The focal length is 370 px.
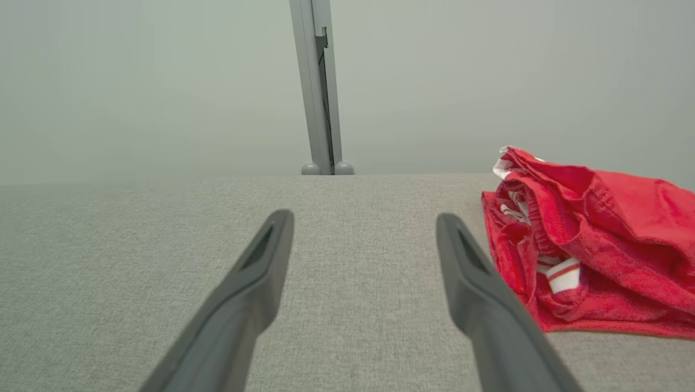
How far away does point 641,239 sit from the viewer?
0.22 meters

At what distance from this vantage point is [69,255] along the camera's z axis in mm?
346

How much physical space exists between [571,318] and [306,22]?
0.60 m

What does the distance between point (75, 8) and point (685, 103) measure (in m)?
1.10

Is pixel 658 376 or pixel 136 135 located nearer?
pixel 658 376

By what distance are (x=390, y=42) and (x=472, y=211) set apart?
0.39 m

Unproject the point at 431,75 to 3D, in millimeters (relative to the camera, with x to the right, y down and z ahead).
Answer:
(151, -217, 650)

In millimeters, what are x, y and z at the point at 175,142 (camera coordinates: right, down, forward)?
(-356, -112, 781)

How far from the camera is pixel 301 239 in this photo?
33.8 centimetres

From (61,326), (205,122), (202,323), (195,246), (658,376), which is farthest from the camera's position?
(205,122)

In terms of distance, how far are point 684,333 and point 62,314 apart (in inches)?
17.48

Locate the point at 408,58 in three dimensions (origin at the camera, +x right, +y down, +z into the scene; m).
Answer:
(0.107, -0.243, 0.641)

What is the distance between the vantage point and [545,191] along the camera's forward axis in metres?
0.25

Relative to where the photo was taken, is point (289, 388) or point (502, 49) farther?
point (502, 49)

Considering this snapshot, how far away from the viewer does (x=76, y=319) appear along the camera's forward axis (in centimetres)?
27.6

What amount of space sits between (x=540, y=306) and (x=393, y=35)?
52.3 centimetres

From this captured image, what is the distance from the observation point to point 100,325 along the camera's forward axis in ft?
0.88

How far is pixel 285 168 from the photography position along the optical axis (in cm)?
77.9

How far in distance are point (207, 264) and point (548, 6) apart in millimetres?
623

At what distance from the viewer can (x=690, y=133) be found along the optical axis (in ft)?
2.05

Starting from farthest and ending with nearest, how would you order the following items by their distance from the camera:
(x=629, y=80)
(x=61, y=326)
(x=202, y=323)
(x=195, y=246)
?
(x=629, y=80) → (x=195, y=246) → (x=61, y=326) → (x=202, y=323)

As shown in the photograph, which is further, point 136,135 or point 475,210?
point 136,135

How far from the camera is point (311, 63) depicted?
66.9cm
